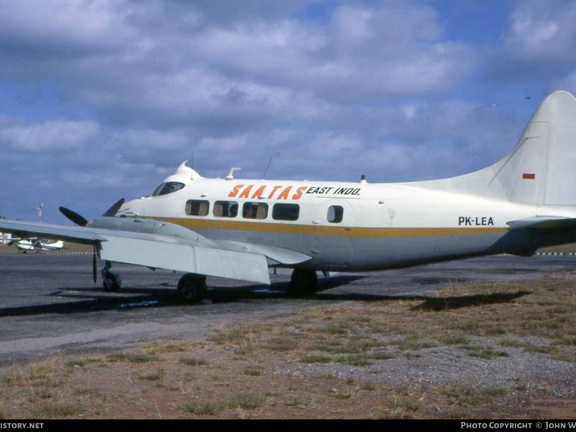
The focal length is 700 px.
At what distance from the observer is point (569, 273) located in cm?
3157

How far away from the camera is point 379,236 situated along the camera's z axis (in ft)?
66.9

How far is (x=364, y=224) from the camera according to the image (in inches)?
809

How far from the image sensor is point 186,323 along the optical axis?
53.2 ft

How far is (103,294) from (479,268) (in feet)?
72.9

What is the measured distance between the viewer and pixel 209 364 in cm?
1097

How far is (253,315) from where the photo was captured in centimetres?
1767

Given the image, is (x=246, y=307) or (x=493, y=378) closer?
(x=493, y=378)

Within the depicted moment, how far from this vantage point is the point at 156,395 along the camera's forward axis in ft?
28.8

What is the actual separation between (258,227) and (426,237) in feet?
17.6

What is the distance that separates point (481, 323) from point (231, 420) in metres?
8.81

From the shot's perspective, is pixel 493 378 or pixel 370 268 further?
pixel 370 268

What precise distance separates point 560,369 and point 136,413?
20.6ft

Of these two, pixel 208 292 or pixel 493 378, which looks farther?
pixel 208 292

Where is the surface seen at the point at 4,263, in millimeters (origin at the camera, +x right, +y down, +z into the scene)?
(-18375, 3049, 45354)

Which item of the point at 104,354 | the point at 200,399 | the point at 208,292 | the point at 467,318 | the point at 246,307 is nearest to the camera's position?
the point at 200,399

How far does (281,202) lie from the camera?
72.0 feet

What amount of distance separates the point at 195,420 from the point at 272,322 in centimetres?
856

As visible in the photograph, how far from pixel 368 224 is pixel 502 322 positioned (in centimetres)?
613

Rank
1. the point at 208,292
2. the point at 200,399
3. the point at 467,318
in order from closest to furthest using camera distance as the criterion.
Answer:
1. the point at 200,399
2. the point at 467,318
3. the point at 208,292

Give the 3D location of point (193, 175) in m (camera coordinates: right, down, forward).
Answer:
(-3.33, -1.42, 24.46)

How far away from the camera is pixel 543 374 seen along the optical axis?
998 cm

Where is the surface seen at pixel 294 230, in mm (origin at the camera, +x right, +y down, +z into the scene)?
(194, 440, 21530)
